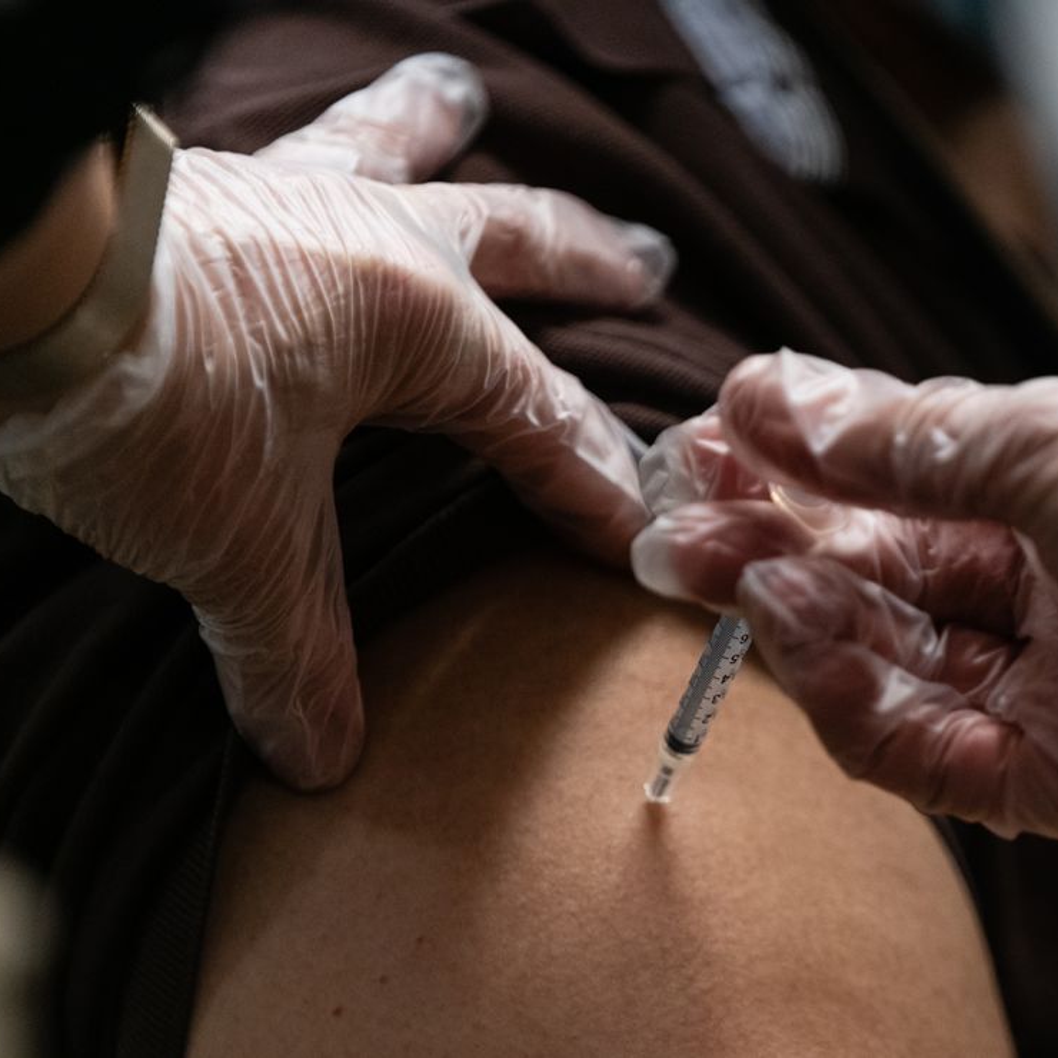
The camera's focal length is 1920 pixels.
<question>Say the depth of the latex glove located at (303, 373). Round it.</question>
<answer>About 46 cm</answer>
